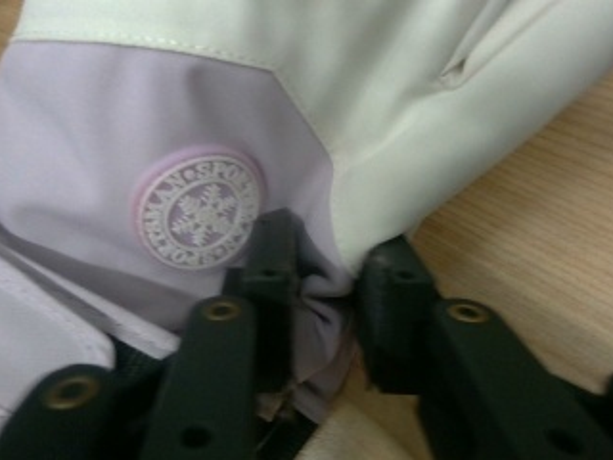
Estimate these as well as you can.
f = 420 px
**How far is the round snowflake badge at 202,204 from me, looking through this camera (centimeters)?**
Somewhere near 8.1 centimeters.

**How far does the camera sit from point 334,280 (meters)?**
About 0.091 meters.

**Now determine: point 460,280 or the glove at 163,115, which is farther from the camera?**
That would be point 460,280.

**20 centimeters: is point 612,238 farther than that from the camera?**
no

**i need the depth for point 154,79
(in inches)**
2.7 inches from the camera.

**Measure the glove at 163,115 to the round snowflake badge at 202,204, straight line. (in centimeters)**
It's about 1.8 centimeters.

